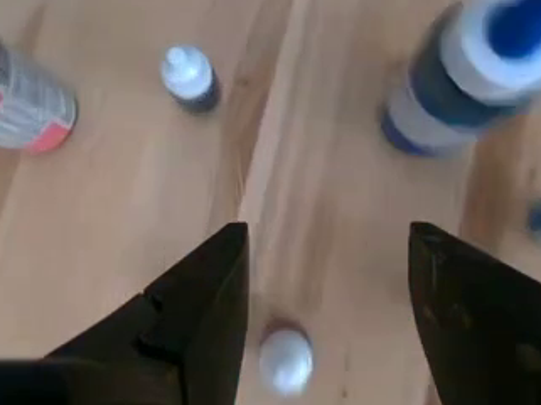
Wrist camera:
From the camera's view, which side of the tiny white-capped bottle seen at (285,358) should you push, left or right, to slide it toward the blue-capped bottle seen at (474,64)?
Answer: Left
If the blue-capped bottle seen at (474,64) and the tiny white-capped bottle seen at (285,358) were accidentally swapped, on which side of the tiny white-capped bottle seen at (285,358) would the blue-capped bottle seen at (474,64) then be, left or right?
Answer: Left
